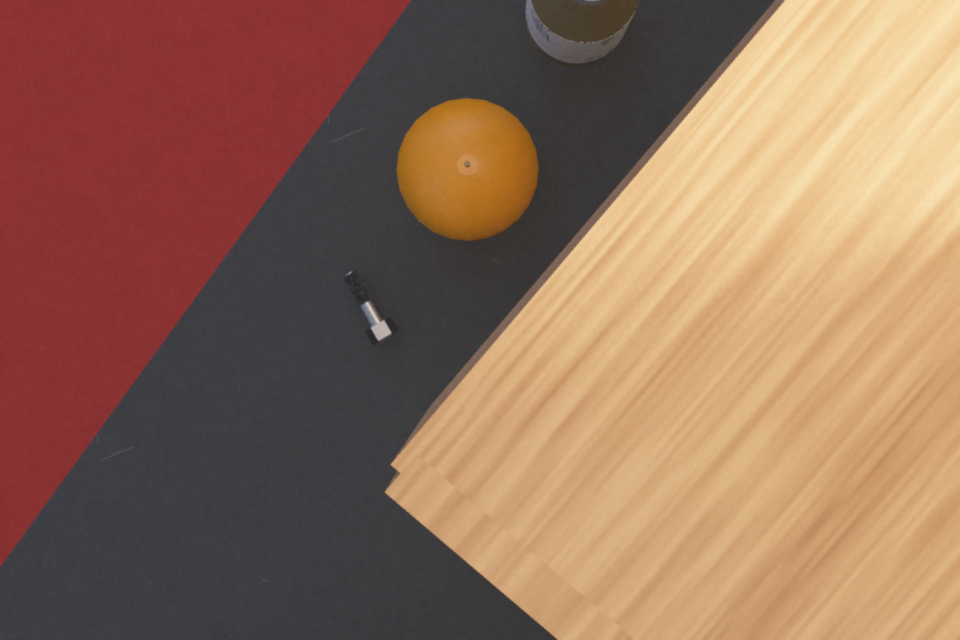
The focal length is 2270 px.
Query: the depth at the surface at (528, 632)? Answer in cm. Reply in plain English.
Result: Looks like 108.7 centimetres.
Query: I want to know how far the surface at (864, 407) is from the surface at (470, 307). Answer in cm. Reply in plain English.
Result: 50.2 centimetres or so.
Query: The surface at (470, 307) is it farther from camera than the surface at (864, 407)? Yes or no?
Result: Yes.
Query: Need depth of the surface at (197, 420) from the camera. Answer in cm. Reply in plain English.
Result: I'd say 108.8 centimetres.
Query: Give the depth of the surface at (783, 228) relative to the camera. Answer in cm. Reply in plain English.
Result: 59.8 centimetres, roughly.
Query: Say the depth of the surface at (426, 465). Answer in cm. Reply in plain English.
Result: 59.7 centimetres, roughly.
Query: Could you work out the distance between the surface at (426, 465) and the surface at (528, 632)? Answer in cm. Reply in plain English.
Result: Roughly 50.4 centimetres in a straight line.
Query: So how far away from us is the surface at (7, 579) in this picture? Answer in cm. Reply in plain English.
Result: About 108.7 centimetres.
